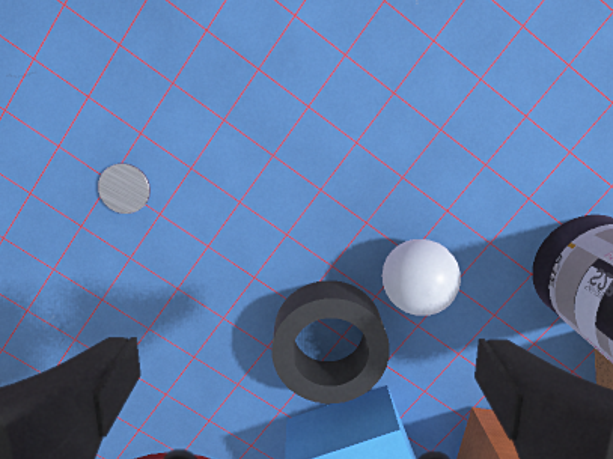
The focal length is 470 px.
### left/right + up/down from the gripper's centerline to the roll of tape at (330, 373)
It needs 11 mm to the right and 59 mm down.

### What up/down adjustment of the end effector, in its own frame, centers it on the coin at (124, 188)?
That's 23 mm up, gripper frame.

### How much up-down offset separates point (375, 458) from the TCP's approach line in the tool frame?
85 mm down in the wrist view.

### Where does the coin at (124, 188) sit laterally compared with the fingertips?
Looks like 76 mm to the left.

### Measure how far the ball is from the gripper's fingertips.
Looks like 75 mm.

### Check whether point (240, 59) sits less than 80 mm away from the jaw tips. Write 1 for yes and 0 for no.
0

